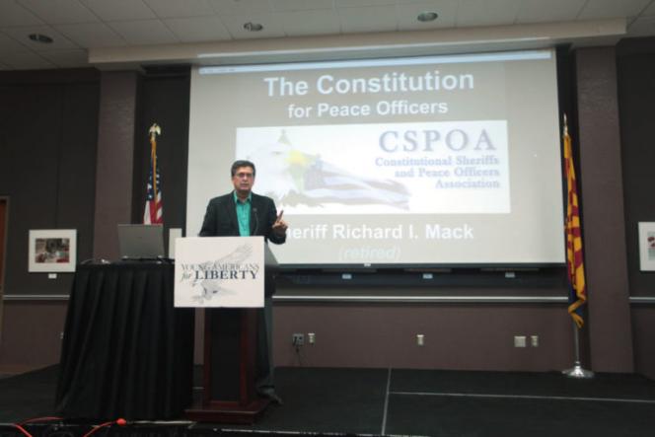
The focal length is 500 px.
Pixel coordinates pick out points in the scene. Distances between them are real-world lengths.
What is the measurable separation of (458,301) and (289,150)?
2.25m

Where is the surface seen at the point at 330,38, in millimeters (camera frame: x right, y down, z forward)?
(35, -1821, 5043)

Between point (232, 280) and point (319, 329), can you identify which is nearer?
point (232, 280)

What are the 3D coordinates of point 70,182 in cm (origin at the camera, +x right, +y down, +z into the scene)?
(-294, -41, 569)

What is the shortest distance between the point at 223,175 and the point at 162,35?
5.02 feet

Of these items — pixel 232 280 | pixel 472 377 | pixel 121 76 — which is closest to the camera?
pixel 232 280

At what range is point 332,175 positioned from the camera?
16.5ft

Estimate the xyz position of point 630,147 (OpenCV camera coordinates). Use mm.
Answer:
(3009, -705, 4934)

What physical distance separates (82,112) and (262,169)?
2385 millimetres

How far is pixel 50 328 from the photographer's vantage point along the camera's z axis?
17.9ft

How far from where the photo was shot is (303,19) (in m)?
4.71

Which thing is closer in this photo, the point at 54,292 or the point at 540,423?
the point at 540,423

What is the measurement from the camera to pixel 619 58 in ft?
16.5

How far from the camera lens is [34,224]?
5.68 m

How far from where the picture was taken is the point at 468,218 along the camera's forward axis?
481cm

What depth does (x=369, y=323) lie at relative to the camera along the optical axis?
4914 millimetres

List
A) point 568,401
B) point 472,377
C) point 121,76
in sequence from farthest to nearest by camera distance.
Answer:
point 121,76 → point 472,377 → point 568,401

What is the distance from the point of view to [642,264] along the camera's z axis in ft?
15.8

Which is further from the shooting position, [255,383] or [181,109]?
[181,109]

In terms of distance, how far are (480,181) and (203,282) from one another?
3100 millimetres

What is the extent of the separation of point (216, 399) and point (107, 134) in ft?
12.1

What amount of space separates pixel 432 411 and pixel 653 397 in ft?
5.82

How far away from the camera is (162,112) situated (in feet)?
18.2
